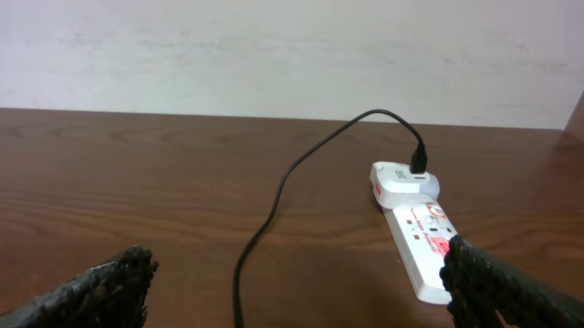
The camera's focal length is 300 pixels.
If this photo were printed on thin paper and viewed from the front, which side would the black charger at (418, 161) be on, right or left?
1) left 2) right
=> 2
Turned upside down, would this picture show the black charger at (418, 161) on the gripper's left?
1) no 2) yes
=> 2
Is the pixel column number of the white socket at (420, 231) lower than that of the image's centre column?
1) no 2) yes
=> 1
